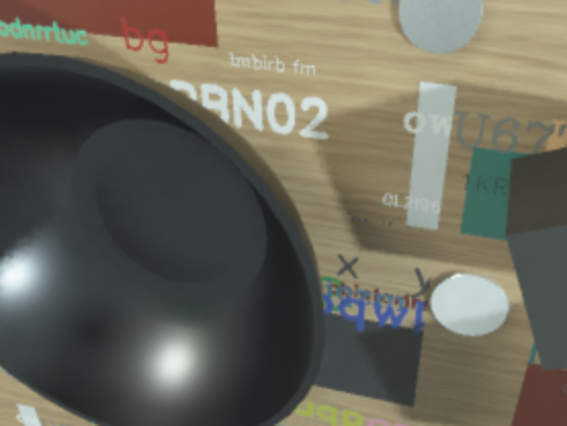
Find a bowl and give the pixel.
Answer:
(111, 246)

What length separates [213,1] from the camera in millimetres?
173

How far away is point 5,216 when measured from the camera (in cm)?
21.6

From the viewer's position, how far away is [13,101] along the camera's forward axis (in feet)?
0.60

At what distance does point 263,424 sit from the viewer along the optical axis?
189 mm

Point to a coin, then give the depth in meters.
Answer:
(469, 304), 0.191 meters

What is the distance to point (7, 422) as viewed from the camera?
0.33m

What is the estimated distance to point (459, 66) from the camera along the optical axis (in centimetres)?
15.8

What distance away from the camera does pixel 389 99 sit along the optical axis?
0.17m
